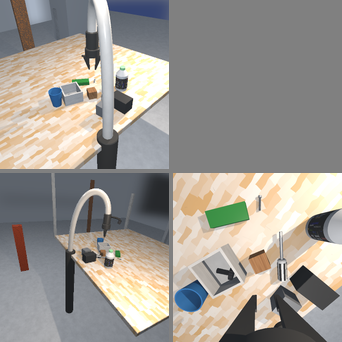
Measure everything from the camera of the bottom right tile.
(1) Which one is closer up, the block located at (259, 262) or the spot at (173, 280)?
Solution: The block located at (259, 262).
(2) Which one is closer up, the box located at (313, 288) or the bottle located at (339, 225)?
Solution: The bottle.
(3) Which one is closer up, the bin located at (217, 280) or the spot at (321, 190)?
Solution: The spot at (321, 190).
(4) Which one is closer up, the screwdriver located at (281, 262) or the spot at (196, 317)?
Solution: The screwdriver located at (281, 262).
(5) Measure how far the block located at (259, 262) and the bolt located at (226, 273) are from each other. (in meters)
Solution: Roughly 0.105m.
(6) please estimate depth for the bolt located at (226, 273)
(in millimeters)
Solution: Roughly 297mm.
